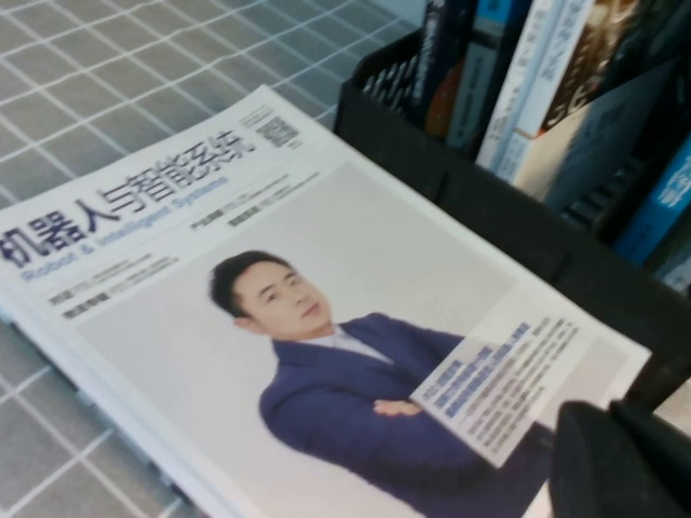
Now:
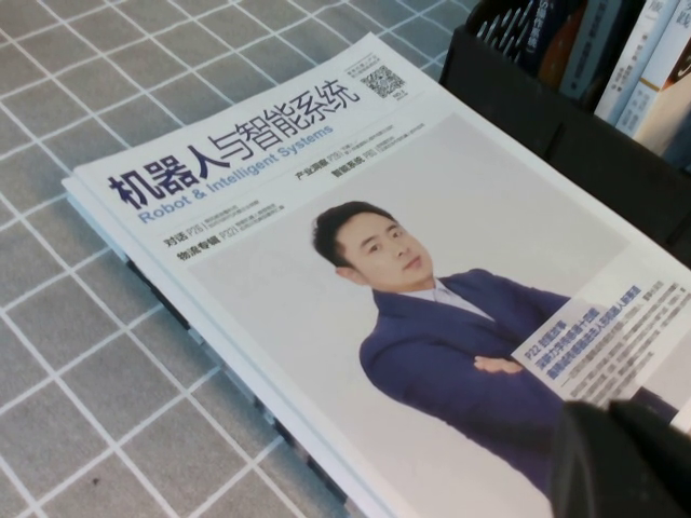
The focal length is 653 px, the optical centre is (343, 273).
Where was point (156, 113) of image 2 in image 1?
[44, 166]
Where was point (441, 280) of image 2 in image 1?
[339, 325]
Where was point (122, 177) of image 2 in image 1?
[5, 235]
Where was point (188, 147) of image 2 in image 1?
[76, 201]
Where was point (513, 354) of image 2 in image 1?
[412, 396]
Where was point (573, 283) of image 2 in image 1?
[466, 323]
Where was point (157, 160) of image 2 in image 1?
[42, 216]
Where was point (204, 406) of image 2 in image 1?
[100, 469]
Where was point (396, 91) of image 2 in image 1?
[291, 141]
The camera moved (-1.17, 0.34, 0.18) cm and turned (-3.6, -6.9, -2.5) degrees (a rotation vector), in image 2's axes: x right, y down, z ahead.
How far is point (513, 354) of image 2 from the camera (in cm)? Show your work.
Match in image 1: (412, 396)
Lens distortion: small
Corrected for the turn = (412, 396) rotated by (3.6, 6.9, 2.5) degrees = (487, 361)
Parallax in x = 487 − 513 = -26 px
Pixels from centre = 487 − 343 = 144 px
Depth = (focal length × move right − pixels from centre × move ahead) ÷ parallax = (653 × (-1.17) − 144 × 0.18) ÷ (-26) = (-764.01 − 25.92) ÷ (-26) = -789.93 ÷ (-26) = 30.4 cm
